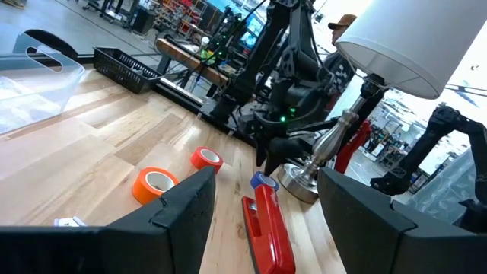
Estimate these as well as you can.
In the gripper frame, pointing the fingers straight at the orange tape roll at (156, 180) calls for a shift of 14.3 cm left and 12.6 cm down.
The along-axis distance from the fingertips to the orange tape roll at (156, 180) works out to 22.5 cm.
